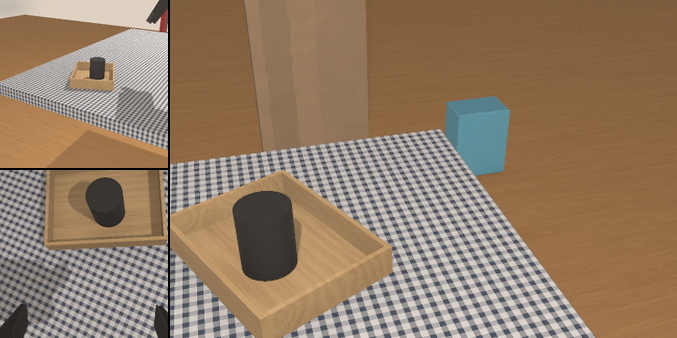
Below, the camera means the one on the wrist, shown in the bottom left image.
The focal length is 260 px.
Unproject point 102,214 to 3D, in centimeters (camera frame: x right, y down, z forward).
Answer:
(2.1, -4.5, 29.4)

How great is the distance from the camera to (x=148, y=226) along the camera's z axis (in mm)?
329

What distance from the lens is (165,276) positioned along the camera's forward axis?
315 mm

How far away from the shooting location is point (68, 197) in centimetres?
36.0

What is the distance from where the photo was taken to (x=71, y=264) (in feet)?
1.122

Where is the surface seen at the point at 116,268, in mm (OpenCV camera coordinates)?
(41, 18, 329)

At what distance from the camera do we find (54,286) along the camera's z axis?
0.340 meters

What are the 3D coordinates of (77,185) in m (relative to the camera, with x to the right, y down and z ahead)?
(-0.008, -0.094, 0.361)

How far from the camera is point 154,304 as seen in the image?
310 mm

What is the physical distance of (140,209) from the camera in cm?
33.6

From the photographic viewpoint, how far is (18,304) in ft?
1.130

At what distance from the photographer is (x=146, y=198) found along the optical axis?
338 millimetres
